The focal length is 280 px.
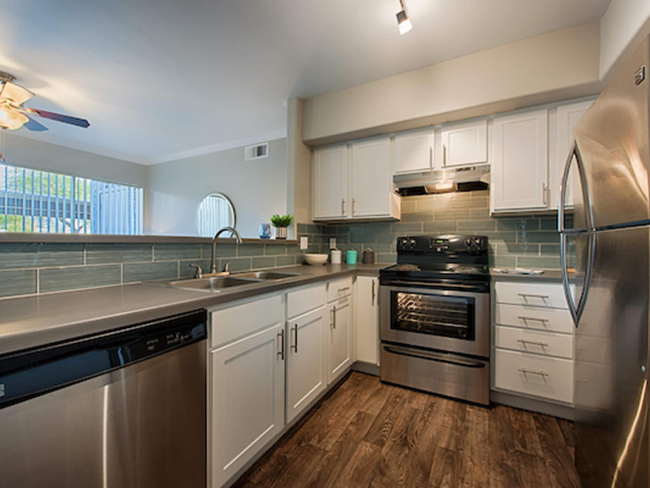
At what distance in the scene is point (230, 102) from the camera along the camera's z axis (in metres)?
3.12

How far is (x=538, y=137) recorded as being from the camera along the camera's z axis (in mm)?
2159

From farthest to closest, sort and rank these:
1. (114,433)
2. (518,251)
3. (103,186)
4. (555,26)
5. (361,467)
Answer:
(103,186)
(518,251)
(555,26)
(361,467)
(114,433)

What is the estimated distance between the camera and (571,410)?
1.88 meters

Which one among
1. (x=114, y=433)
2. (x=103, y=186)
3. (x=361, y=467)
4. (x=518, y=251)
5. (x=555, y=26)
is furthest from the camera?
(x=103, y=186)

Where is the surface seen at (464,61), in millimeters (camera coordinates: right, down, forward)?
(1090, -1430, 2237)

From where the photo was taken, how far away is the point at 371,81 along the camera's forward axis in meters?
2.60

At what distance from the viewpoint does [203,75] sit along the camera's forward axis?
2.58m

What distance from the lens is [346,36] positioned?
2013mm

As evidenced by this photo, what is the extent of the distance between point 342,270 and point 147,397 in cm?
153

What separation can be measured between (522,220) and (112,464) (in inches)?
117

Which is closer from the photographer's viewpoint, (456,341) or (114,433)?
(114,433)

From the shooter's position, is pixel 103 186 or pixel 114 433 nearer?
pixel 114 433

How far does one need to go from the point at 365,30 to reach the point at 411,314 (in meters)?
2.08

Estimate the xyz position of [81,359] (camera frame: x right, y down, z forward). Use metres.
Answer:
(-0.67, 0.32, 0.77)

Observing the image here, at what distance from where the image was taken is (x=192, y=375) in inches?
42.1

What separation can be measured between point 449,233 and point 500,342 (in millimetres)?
1059

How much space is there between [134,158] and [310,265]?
4745 mm

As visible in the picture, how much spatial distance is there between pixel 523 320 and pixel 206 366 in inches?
79.0

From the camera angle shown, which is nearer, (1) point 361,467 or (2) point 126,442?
(2) point 126,442

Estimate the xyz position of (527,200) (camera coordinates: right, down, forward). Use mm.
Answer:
(1545, -334, 2196)

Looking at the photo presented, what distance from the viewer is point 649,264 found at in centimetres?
77

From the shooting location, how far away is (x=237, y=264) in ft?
6.78
